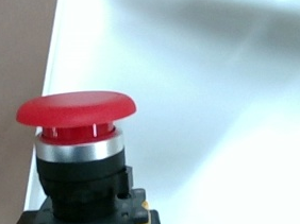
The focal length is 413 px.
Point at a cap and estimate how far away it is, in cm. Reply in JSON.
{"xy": [76, 110], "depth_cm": 13.0}
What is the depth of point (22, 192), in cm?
35.8
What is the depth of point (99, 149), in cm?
12.8
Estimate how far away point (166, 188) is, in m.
0.313
